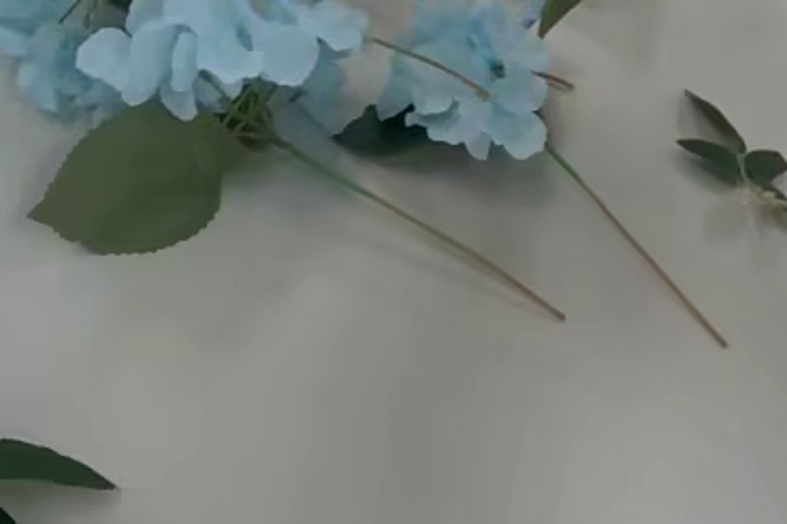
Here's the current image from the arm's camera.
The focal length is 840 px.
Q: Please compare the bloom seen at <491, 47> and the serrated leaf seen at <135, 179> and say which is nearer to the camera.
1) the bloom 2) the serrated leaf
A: 2) the serrated leaf
